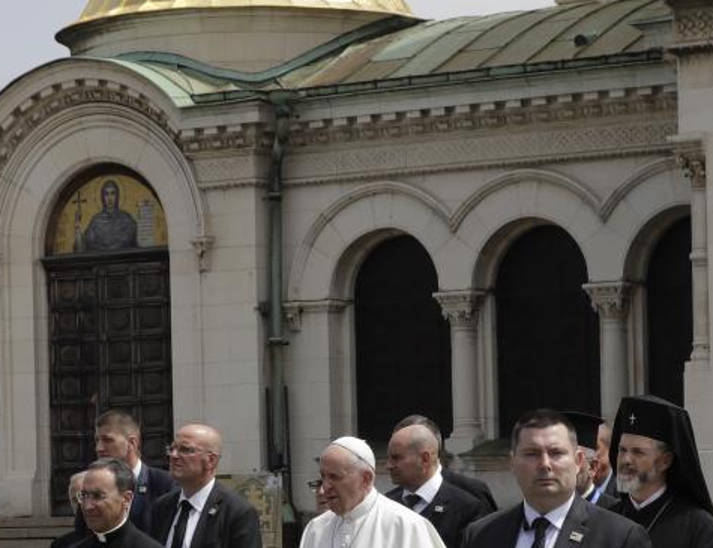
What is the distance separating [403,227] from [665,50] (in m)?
7.13

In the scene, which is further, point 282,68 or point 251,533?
point 282,68

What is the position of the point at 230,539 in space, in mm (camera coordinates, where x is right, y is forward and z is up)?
(-586, 11434, -1233)

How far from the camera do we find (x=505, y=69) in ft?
99.5

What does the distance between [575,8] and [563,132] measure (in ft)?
12.1

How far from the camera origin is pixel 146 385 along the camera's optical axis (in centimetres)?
3275

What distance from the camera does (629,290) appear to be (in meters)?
30.0

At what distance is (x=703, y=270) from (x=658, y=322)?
5.33m

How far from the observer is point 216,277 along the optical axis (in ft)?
106

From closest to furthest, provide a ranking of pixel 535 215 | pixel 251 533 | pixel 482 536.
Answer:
pixel 482 536, pixel 251 533, pixel 535 215

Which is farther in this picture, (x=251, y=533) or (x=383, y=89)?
(x=383, y=89)

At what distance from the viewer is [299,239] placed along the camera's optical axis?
31999 mm

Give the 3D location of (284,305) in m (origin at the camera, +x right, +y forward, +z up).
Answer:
(-0.94, 32.09, -0.41)

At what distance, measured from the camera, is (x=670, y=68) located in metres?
29.0

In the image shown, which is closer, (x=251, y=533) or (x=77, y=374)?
(x=251, y=533)

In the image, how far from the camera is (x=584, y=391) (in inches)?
1204

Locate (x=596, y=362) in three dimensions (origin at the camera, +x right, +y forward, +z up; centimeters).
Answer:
(297, 3048, -109)

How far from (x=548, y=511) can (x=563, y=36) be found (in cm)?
2407

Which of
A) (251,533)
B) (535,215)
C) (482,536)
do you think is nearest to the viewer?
(482,536)

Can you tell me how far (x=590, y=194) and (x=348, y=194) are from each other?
3.40 m

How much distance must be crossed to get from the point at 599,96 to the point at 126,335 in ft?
24.4

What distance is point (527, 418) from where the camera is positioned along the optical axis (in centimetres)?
836

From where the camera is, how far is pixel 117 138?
1294 inches
